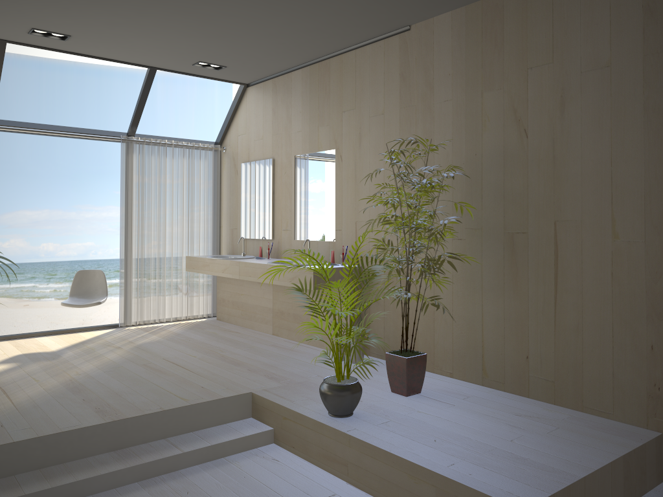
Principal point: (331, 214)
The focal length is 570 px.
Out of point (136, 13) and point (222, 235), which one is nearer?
point (136, 13)

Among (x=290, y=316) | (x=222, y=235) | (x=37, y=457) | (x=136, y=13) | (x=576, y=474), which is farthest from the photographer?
(x=222, y=235)

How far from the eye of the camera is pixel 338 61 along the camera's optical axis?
17.5 feet

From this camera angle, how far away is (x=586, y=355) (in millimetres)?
3477

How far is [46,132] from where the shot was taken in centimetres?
573

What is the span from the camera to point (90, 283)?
5.81 m

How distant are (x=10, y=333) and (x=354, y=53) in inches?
529

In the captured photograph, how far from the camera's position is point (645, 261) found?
3227 millimetres

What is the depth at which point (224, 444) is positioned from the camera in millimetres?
3448

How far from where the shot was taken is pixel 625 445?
2.96 metres

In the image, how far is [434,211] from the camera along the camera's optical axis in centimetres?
374

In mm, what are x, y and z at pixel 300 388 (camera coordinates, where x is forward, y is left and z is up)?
(3978, 213, -1212)

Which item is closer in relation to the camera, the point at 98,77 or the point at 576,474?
the point at 576,474

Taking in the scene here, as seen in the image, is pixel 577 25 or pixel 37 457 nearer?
pixel 37 457

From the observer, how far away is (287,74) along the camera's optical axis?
599 centimetres

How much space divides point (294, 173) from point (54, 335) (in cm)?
296

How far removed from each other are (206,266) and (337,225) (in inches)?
67.4

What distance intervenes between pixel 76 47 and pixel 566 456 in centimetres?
505

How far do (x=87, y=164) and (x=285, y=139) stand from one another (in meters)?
11.4

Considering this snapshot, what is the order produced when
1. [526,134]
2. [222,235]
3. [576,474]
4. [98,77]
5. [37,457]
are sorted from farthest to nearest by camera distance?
[98,77] > [222,235] > [526,134] > [37,457] > [576,474]

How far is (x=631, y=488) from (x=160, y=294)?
16.5 ft

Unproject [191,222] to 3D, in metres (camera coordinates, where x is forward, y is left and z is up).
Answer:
(6.74, 1.64, -0.10)

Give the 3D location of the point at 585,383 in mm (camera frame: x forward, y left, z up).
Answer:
(3480, -1543, -1028)
